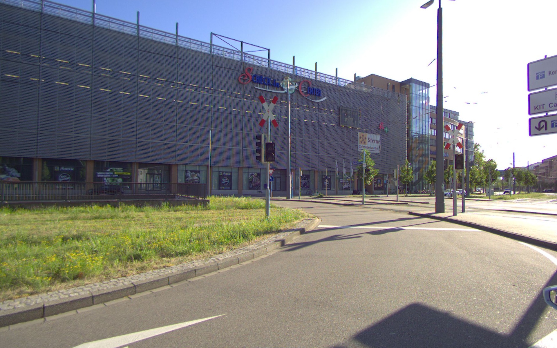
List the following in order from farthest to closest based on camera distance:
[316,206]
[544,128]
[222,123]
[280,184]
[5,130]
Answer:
[280,184], [222,123], [5,130], [316,206], [544,128]

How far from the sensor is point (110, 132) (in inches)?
1519

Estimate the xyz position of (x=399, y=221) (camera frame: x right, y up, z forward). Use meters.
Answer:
(4.89, -1.80, 11.75)

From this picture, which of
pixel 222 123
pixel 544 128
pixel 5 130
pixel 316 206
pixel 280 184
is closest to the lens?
pixel 544 128

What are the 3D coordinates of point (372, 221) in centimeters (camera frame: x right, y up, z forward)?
(371, -180, 1162)

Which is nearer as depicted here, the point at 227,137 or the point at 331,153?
the point at 227,137

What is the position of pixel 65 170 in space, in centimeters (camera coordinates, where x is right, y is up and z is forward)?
(-2755, 69, 3659)

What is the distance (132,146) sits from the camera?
40.0m

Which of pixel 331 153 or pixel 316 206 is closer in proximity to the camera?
pixel 316 206

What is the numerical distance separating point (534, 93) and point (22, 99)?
4698 cm

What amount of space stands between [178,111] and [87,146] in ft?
41.8

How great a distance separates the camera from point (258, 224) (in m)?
9.54

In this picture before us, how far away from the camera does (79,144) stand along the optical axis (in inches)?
1452

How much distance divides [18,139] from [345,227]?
4182 centimetres

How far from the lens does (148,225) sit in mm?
9599

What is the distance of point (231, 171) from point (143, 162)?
13.5 m

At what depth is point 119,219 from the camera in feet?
35.7

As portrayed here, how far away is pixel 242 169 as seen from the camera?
48.9 metres

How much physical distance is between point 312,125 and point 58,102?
3961 cm

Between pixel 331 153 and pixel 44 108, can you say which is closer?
pixel 44 108

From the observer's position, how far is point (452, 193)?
48.2m

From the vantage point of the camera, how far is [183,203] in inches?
683

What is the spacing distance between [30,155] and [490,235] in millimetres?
44742
